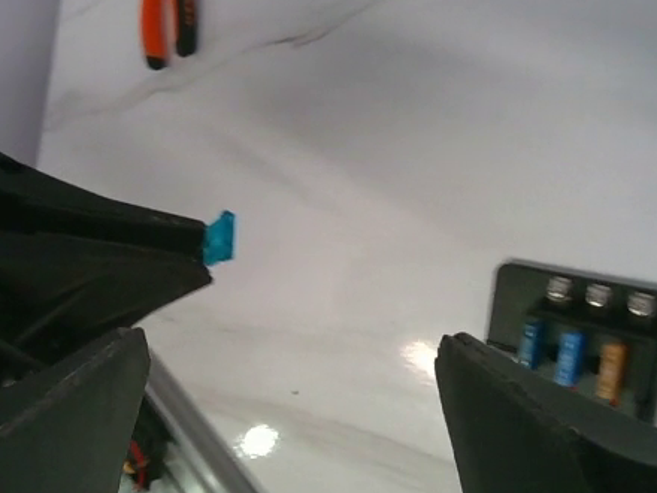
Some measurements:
Measured from the camera, is the spot at pixel [459, 174] farther than the spot at pixel [241, 260]?
Answer: Nope.
At what distance from the camera does the spot at pixel [111, 407] appear?
Answer: 4.6 in.
Which is nearer to the camera, would you say: the spot at pixel [380, 154] or the spot at pixel [94, 410]?
Answer: The spot at pixel [94, 410].
distance the spot at pixel [609, 263] and the spot at pixel [111, 407]
Answer: 7.5 in.
Which would the camera see as farther away: the spot at pixel [67, 54] or the spot at pixel [609, 263]?
Answer: The spot at pixel [67, 54].
How distant is the spot at pixel [241, 260] from the spot at pixel [67, 54]?
Answer: 13.8 in.
